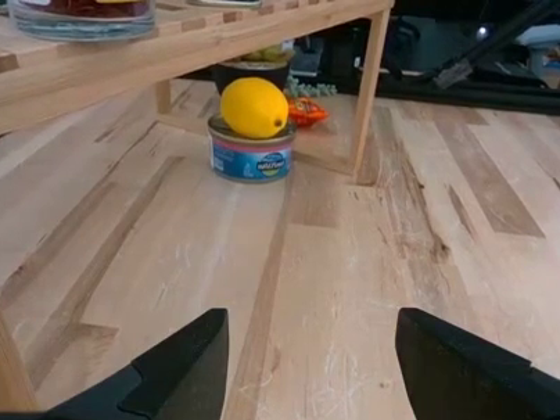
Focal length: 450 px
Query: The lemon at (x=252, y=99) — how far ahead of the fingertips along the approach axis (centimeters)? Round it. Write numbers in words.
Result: Thirty-one centimetres
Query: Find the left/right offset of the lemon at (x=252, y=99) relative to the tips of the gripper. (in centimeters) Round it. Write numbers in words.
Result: Left two centimetres
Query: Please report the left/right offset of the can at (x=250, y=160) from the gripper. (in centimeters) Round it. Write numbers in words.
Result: Left two centimetres
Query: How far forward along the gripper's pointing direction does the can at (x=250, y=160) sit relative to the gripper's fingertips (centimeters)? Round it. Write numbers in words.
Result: Thirty-two centimetres
